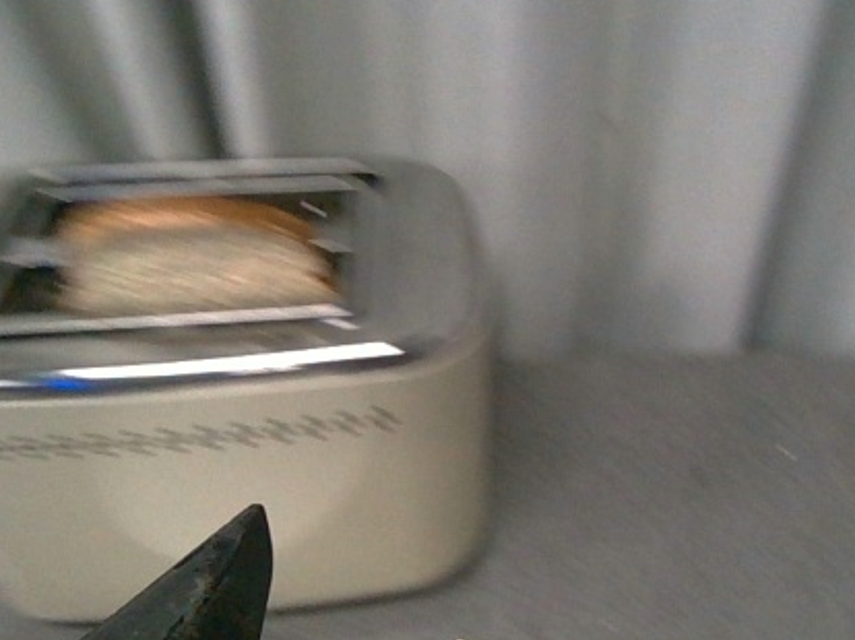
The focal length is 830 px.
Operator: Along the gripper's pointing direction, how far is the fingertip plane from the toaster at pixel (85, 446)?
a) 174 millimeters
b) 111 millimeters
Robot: a) 174 millimeters
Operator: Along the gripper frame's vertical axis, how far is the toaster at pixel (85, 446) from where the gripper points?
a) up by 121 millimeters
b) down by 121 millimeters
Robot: b) down by 121 millimeters
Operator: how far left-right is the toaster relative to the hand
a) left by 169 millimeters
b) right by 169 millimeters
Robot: a) left by 169 millimeters
